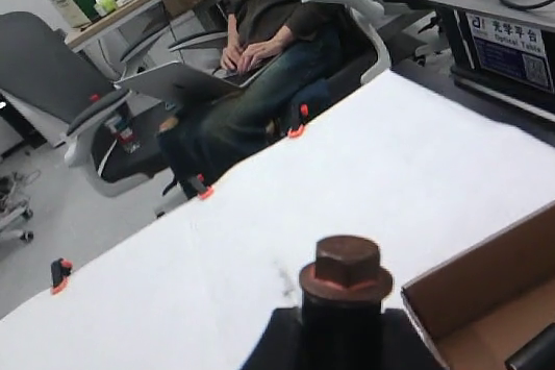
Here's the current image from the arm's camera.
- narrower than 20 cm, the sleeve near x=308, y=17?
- Yes.
